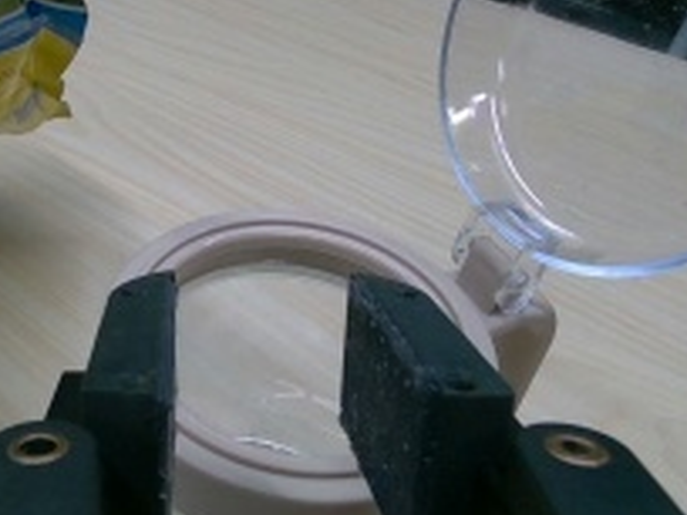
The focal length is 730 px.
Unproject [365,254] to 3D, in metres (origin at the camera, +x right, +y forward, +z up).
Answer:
(0.004, 0.171, 0.001)

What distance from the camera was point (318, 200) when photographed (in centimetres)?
34.7

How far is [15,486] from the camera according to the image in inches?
2.33

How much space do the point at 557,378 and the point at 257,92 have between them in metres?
0.228

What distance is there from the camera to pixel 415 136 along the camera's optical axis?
40.8 centimetres

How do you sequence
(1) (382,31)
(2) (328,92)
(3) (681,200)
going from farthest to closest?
(1) (382,31) > (2) (328,92) > (3) (681,200)

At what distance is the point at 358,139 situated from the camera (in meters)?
0.396

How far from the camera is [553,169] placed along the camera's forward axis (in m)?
0.166

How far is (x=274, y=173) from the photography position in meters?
0.357

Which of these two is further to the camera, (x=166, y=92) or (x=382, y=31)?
(x=382, y=31)

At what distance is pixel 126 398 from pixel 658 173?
0.118 m

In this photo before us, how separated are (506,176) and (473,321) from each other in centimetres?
3.5

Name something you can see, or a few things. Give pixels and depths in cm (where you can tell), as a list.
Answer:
- beige collar (277,479): 12.3 cm
- hinged clear lid (665,69)

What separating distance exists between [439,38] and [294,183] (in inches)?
8.39

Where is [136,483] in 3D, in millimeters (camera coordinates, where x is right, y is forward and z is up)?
(-21, 71, -23)

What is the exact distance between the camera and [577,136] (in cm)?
16.5

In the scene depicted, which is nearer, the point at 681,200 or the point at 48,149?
the point at 681,200

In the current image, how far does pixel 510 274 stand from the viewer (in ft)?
0.541
